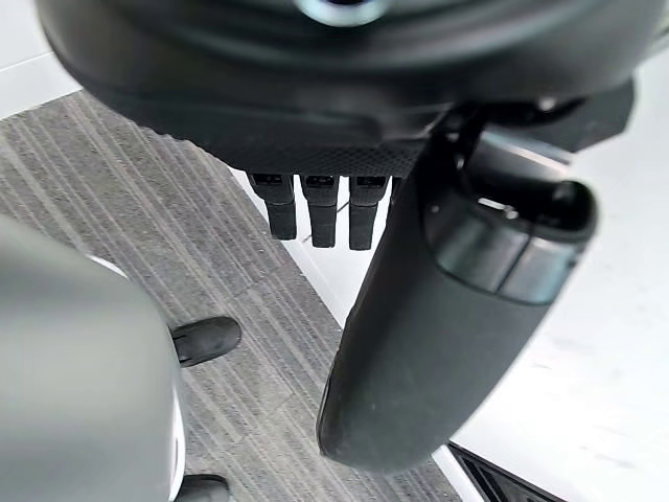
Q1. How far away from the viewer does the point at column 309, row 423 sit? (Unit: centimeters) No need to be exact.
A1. Its depth is about 60 centimeters.

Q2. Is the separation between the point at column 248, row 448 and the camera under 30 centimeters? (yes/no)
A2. no

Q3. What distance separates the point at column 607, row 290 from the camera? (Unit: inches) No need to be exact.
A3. 7 inches or so.

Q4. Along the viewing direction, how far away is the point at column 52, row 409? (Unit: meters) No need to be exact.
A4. Roughly 0.11 meters.

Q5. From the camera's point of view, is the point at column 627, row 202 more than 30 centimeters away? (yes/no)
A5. no

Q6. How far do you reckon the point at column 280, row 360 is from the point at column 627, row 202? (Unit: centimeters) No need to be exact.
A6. Best guess: 57 centimeters.

